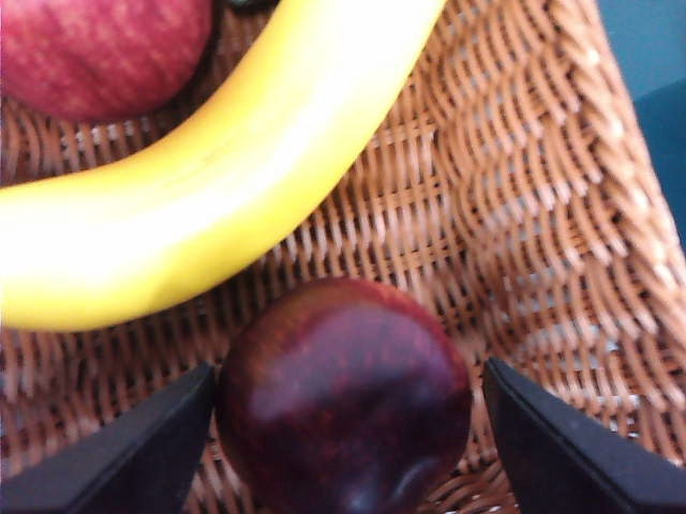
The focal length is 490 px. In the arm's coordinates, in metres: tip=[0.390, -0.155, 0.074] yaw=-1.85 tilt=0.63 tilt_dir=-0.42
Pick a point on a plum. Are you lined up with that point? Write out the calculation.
Plum: at (343, 396)
Going straight down, the gripper lands at: (355, 374)
Offset right in the picture: about -0.005 m
Offset up in the picture: about -0.005 m
Picture right, in the arm's axes = (cos(yaw), sin(yaw)) = (cos(-1.85), sin(-1.85)) = (-0.276, -0.961)
Picture up, in the arm's axes = (-sin(yaw), cos(yaw)) = (0.961, -0.276)
Move = offset right * picture right + offset up * picture up = -0.005 * (-0.276, -0.961) + (-0.005) * (0.961, -0.276) = (-0.003, 0.006) m
New position = tip + move = (0.390, -0.155) + (-0.003, 0.006) = (0.387, -0.149) m
Distance to move = sqrt((-0.003)^2 + 0.006^2) = 0.007 m
Lined up (within 0.02 m)? 0.007 < 0.02, so yes
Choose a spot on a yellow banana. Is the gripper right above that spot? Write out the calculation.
Yellow banana: at (214, 182)
Going straight down, the gripper lands at: (355, 374)
Offset right in the picture: about -0.036 m
Offset up in the picture: about 0.047 m
Picture right, in the arm's axes = (cos(yaw), sin(yaw)) = (cos(-1.85), sin(-1.85)) = (-0.276, -0.961)
Picture up, in the arm's axes = (-sin(yaw), cos(yaw)) = (0.961, -0.276)
Move = offset right * picture right + offset up * picture up = -0.036 * (-0.276, -0.961) + 0.047 * (0.961, -0.276) = (0.055, 0.022) m
New position = tip + move = (0.390, -0.155) + (0.055, 0.022) = (0.445, -0.133) m
Distance to move = sqrt(0.055^2 + 0.022^2) = 0.059 m
Lined up (within 0.02 m)? 0.059 >= 0.02, so no
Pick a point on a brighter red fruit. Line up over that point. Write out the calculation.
Brighter red fruit: at (97, 48)
Going straight down, the gripper lands at: (355, 374)
Offset right in the picture: about -0.062 m
Offset up in the picture: about 0.073 m
Picture right, in the arm's axes = (cos(yaw), sin(yaw)) = (cos(-1.85), sin(-1.85)) = (-0.276, -0.961)
Picture up, in the arm's axes = (-sin(yaw), cos(yaw)) = (0.961, -0.276)
Move = offset right * picture right + offset up * picture up = -0.062 * (-0.276, -0.961) + 0.073 * (0.961, -0.276) = (0.087, 0.039) m
New position = tip + move = (0.390, -0.155) + (0.087, 0.039) = (0.477, -0.116) m
Distance to move = sqrt(0.087^2 + 0.039^2) = 0.095 m
Lined up before moving (within 0.02 m)? 0.095 >= 0.02, so no
